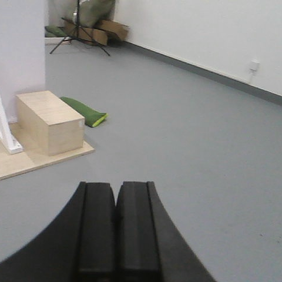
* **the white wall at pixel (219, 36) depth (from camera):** 337.7 cm.
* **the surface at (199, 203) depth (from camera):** 155.1 cm.
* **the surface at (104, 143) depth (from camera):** 193.3 cm.
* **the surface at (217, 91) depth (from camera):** 324.0 cm.
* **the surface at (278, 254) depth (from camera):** 133.9 cm.
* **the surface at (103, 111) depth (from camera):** 238.4 cm.
